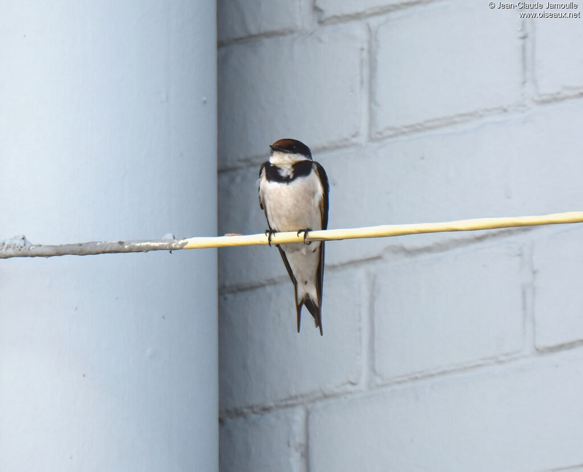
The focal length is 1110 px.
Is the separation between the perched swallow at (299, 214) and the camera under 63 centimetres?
no
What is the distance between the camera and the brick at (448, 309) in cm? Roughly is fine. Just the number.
78
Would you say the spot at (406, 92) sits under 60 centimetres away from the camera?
no
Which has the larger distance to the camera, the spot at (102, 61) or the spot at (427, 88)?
spot at (427, 88)
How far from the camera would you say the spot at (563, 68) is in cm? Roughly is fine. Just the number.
77
